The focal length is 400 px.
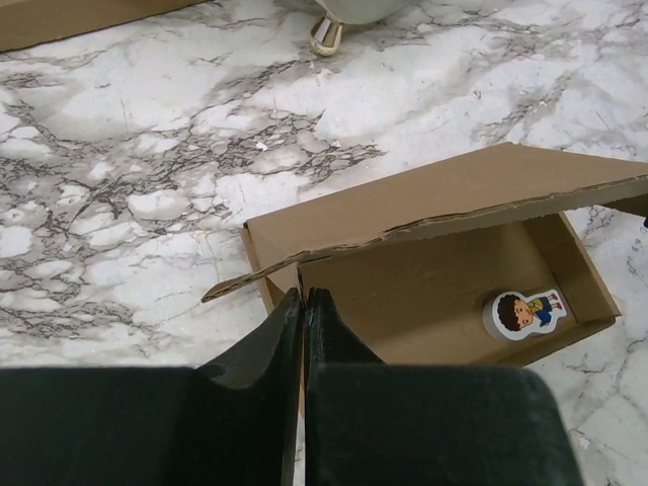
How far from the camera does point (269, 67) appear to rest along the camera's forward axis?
31.5cm

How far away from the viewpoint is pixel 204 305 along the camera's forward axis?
0.25m

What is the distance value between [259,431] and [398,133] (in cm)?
28.6

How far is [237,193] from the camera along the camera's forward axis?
10.87 inches

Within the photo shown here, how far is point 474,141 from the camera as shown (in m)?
0.31

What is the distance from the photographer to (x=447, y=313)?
0.855ft

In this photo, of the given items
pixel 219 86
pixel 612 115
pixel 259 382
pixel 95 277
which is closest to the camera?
pixel 259 382

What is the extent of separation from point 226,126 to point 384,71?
138 mm

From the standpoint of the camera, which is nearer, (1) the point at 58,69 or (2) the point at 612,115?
(1) the point at 58,69

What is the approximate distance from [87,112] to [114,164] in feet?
0.16

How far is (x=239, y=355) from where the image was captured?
0.09 m

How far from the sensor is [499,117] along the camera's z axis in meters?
0.32

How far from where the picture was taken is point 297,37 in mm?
328

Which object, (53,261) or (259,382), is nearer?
(259,382)

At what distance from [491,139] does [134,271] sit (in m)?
0.28

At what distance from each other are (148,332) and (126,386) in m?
0.23

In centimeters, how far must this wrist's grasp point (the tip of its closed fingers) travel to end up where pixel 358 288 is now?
11.4

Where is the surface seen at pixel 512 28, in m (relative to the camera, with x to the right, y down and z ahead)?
(0.169, -0.200, 0.358)

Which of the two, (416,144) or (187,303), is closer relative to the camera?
(187,303)

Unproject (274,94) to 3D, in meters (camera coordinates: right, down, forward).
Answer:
(-0.041, -0.119, 0.307)

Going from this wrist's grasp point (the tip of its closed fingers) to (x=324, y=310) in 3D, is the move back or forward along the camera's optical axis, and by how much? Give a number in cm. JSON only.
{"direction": "back", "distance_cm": 3.2}

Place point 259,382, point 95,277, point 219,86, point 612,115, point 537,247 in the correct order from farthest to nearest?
point 612,115, point 219,86, point 537,247, point 95,277, point 259,382

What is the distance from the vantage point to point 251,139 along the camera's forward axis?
292 mm

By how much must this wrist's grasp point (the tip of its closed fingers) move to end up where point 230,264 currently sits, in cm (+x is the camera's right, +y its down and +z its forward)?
(-5.6, -0.8, 11.0)

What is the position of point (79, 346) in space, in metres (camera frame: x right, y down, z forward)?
(-0.147, 0.058, 0.233)

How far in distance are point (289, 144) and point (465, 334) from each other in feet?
0.59

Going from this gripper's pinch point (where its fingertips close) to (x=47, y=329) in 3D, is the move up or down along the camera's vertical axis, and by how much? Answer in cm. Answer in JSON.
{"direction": "down", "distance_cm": 3.0}
